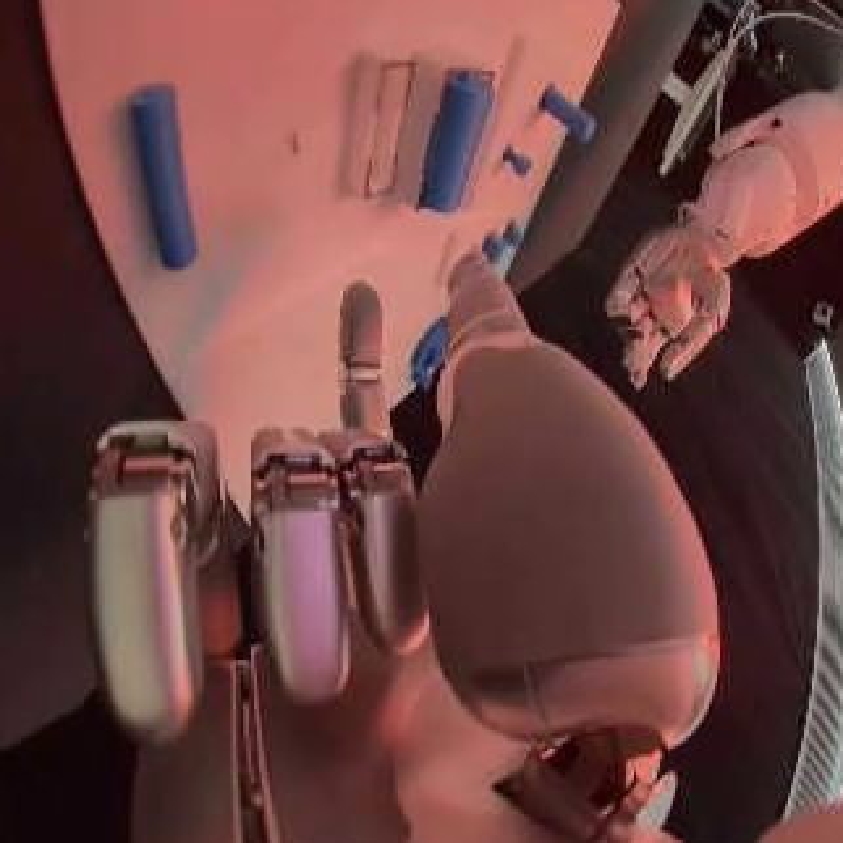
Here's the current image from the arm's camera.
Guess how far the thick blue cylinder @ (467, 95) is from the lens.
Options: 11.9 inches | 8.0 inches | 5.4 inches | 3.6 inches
5.4 inches

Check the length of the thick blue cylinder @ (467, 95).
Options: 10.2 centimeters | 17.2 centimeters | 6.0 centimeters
6.0 centimeters

